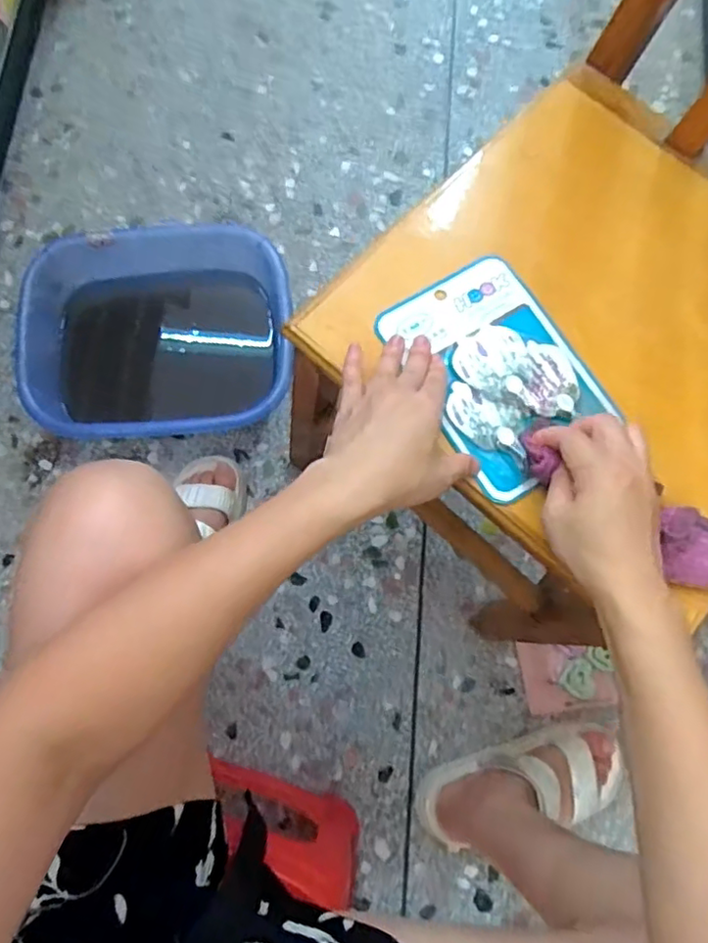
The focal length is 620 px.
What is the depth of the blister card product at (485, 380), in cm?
47.5
